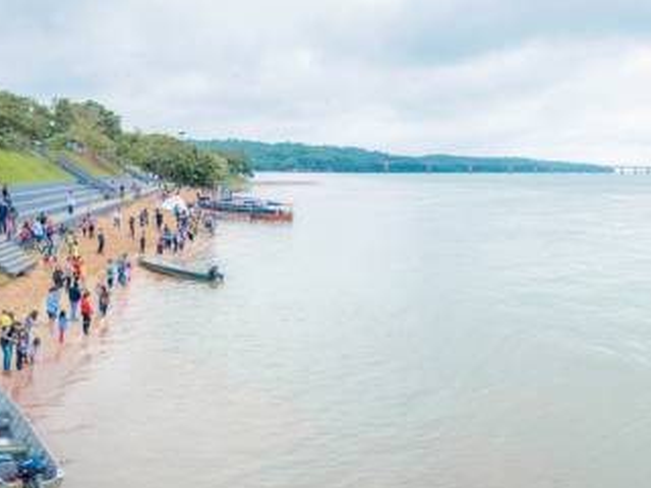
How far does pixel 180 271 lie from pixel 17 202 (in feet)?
46.9

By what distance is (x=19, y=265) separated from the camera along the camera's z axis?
114 ft

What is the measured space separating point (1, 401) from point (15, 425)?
1286 millimetres

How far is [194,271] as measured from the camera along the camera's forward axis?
1641 inches

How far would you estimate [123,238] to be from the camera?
52.8 m

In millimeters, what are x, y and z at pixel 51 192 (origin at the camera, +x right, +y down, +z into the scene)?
(-21509, -4084, 58237)

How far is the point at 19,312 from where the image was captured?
28.9 meters

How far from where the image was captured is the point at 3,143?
143 feet

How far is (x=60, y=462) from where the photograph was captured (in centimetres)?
1674

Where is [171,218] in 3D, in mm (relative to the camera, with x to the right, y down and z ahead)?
(-14407, -2389, 70378)

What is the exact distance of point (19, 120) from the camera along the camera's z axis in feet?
145

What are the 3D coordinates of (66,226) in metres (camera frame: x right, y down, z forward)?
(-16.19, -1.08, 46.33)

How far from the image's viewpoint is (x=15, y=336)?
2232 centimetres

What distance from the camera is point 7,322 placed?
22.2 meters

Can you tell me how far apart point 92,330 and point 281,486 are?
1460 cm
